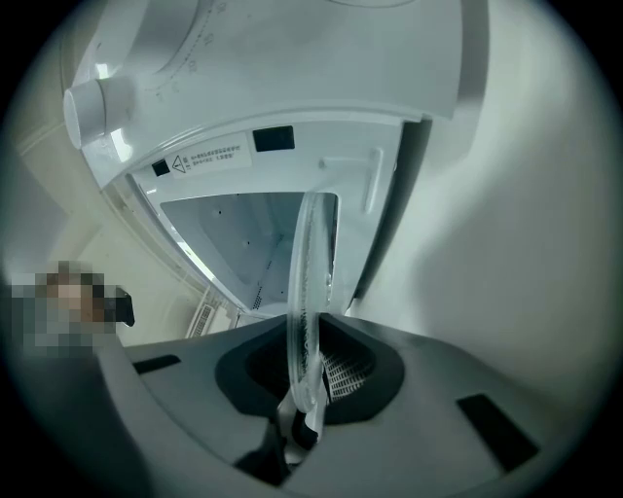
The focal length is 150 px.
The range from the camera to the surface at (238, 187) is 8.9 cm.
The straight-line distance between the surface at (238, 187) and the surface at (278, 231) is 37.5 cm.
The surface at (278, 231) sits 45.9 cm from the camera.
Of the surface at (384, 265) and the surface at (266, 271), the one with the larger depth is the surface at (266, 271).
